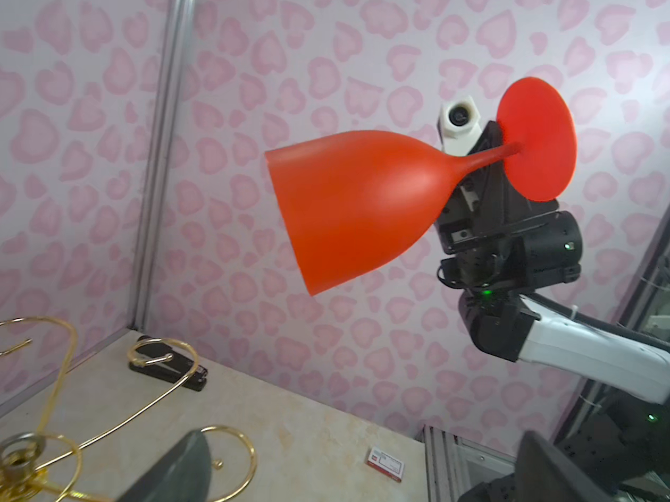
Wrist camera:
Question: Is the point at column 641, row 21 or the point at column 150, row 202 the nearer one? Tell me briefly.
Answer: The point at column 641, row 21 is closer.

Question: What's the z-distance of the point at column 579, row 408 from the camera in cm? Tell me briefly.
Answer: The depth is 73.6 cm.

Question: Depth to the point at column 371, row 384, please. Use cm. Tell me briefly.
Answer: It's about 84.2 cm away.

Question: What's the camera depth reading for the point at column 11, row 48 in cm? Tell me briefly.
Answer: 48.4 cm or so.

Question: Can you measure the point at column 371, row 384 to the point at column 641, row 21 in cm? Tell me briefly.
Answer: Around 84.8 cm, point to point.

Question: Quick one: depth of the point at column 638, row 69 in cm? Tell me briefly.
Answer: 60.2 cm from the camera.

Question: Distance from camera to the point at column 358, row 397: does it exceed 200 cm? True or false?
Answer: False

